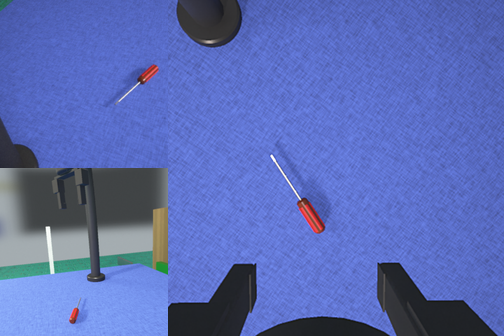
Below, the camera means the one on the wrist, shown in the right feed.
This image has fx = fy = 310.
[request] In this image, is the spot at x=350, y=92 over 30 inches away from the camera? Yes or no?
[reply] no
[request] I need the actual distance from the screwdriver @ x=305, y=207 to the spot at x=350, y=92, not the on-screen one. Roughly is fine. Tell me briefly.
[reply] 7 inches
[request] For this image, determine the depth of the screwdriver @ x=305, y=207. Roughly is fine. Answer in a sentence.
[reply] I'd say 18 inches.
